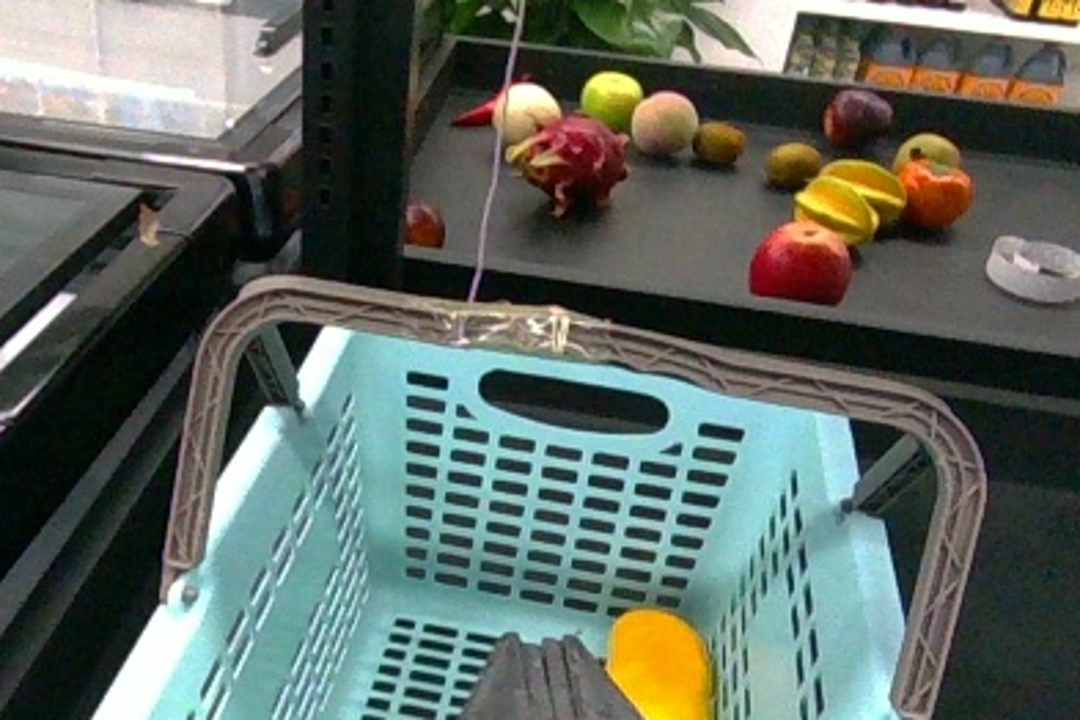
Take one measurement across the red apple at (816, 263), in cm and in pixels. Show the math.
Actual size: about 9.2 cm
Edge pixels: (755, 254), (850, 268)
Size in pixels = sqrt((850 - 755)^2 + (268 - 254)^2) = 96 px
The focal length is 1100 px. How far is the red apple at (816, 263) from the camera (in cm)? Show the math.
Distance = focal length * actual size / size in pixels = 1100 * 9.2 / 96 = 105.4 cm
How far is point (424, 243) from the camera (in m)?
1.10
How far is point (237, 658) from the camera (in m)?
0.47
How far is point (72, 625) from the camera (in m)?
0.61
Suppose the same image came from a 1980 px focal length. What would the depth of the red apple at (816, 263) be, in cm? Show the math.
Distance = focal length * actual size / size in pixels = 1980 * 9.2 / 96 = 189.8 cm
